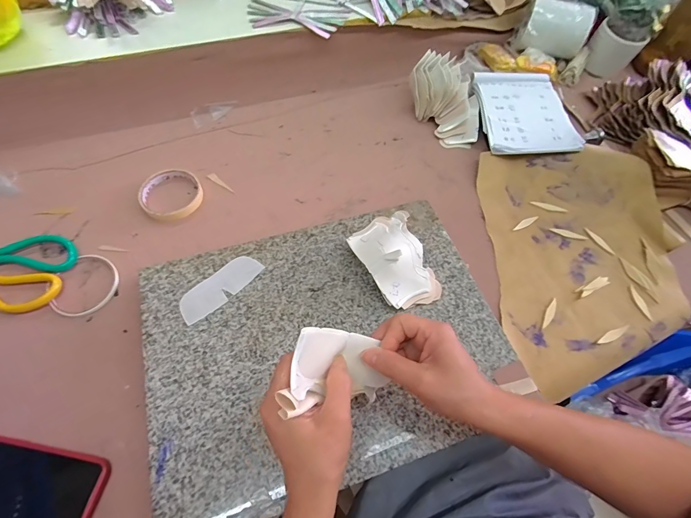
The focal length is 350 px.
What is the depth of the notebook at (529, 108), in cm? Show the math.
Opposite edges: (474, 73), (583, 148)
Real size ≈ 22.6 cm
Apparent size = √((583 − 474)² + (148 − 73)²) = 132 px
Depth = focal length × real size ÷ apparent size = 350 × 22.6 ÷ 132 = 59.9 cm
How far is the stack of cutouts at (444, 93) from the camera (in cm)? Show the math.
Opposite edges: (435, 50), (450, 148)
Real size ≈ 17.1 cm
Apparent size = √((450 − 435)² + (148 − 50)²) = 99 px
Depth = focal length × real size ÷ apparent size = 350 × 17.1 ÷ 99 = 60.5 cm
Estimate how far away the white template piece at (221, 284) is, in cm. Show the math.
Opposite edges: (181, 315), (258, 261)
Real size ≈ 11.5 cm
Apparent size = √((258 − 181)² + (315 − 261)²) = 94 px
Depth = focal length × real size ÷ apparent size = 350 × 11.5 ÷ 94 = 42.8 cm
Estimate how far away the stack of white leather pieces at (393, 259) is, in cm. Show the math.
Opposite edges: (374, 218), (413, 305)
Real size ≈ 11.7 cm
Apparent size = √((413 − 374)² + (305 − 218)²) = 95 px
Depth = focal length × real size ÷ apparent size = 350 × 11.7 ÷ 95 = 43.1 cm
